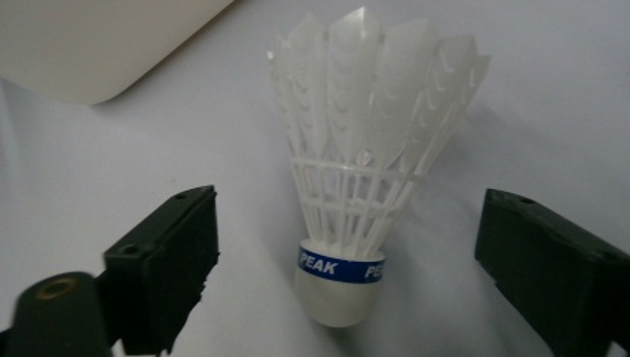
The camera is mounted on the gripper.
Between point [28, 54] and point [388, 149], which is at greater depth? point [28, 54]
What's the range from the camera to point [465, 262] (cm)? 10.1 cm
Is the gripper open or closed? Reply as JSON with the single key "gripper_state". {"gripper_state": "open"}
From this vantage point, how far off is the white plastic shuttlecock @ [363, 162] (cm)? 8.4 cm
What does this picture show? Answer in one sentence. A white plastic shuttlecock with a blue band lies on a pale surface between the dark jaws of a gripper.
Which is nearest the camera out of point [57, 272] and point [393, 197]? point [393, 197]
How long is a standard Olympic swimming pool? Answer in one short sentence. A standard Olympic swimming pool is 50 metres long.
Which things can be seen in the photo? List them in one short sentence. There is a white shuttlecock, two dark gripper jaws, a pale surface and part of a smooth off-white object in the corner.
